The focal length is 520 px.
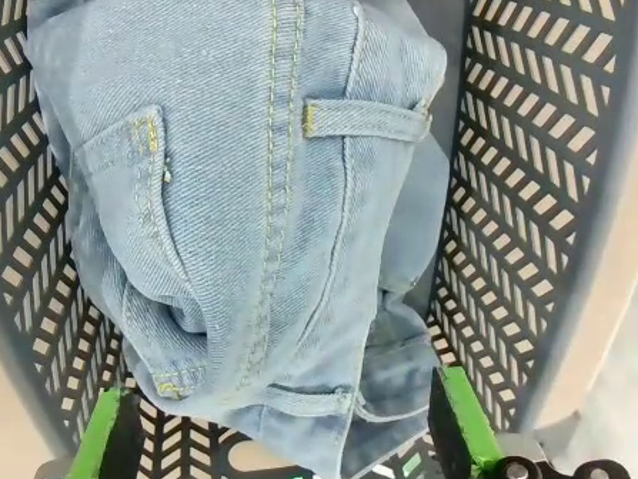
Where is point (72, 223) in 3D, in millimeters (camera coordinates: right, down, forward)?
(-110, -8, 215)

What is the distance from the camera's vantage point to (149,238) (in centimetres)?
14.2

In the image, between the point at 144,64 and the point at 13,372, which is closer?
the point at 144,64

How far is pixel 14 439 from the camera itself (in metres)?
0.36

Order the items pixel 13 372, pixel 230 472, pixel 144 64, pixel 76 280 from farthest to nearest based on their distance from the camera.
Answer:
pixel 230 472, pixel 76 280, pixel 13 372, pixel 144 64

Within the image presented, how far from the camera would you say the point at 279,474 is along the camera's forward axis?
0.873ft

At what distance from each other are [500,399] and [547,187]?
0.398 ft

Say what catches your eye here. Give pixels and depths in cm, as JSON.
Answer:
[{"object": "pale-blue denim", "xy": [253, 191], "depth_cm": 14.8}]

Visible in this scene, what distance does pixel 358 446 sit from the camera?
27.6 cm

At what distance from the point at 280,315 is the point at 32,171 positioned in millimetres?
116

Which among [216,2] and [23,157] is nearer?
[216,2]

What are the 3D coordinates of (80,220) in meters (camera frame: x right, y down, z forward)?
(-0.093, -0.008, 0.189)

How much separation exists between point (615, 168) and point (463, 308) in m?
0.15

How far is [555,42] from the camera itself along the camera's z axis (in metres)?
0.18

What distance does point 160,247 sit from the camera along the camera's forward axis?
0.465ft

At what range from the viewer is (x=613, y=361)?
159.2 centimetres

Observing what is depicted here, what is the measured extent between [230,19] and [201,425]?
237mm

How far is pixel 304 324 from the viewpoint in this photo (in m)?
0.19
